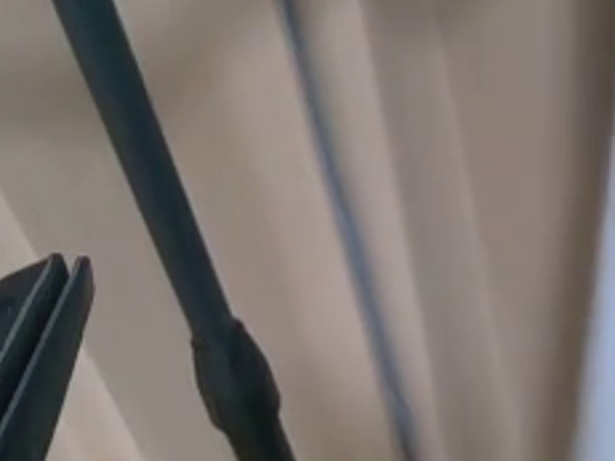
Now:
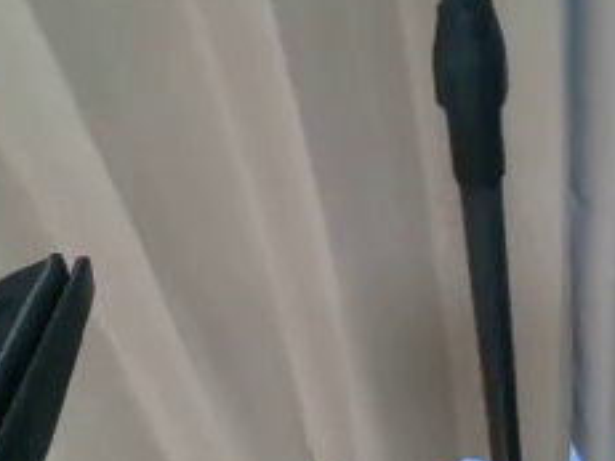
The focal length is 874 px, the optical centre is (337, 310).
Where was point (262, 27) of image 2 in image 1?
hidden
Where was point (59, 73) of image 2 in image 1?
out of view
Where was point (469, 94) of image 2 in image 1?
[239, 412]
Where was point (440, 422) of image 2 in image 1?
out of view
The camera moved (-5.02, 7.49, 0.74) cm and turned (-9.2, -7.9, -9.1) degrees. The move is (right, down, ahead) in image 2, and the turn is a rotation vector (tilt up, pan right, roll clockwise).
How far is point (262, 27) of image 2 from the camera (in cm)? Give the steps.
Match in image 1: hidden, so can't triangulate
Depth by eye ≈ 60.7 cm
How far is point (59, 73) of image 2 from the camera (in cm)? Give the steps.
Match in image 1: out of view, so can't triangulate
Depth by eye ≈ 62.9 cm
